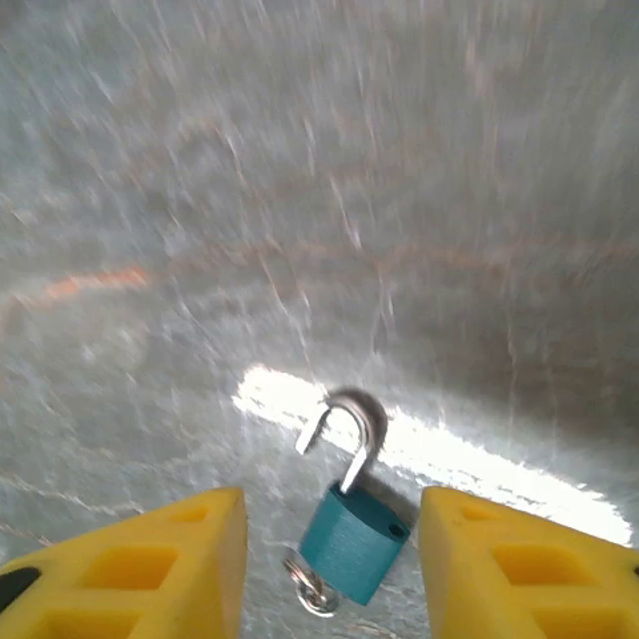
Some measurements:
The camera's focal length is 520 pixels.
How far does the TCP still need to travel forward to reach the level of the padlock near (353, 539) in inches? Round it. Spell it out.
One inch
